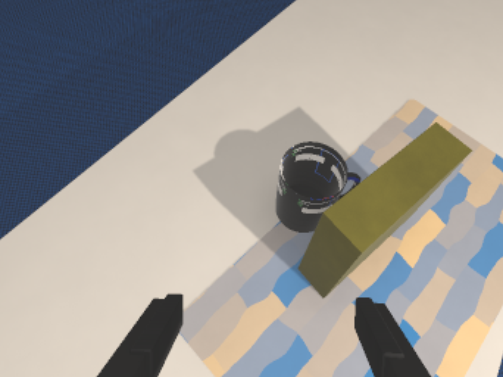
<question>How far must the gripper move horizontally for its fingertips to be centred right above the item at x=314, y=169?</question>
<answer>~21.5 cm</answer>
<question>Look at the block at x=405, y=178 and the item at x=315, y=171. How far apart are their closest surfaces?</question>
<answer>~1.8 cm</answer>
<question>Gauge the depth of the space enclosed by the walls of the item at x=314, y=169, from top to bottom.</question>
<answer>~10.2 cm</answer>
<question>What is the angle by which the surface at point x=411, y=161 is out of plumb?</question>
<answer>~90°</answer>
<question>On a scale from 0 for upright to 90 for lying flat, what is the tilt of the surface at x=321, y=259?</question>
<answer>~0°</answer>
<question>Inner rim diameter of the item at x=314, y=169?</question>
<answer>~8.1 cm</answer>
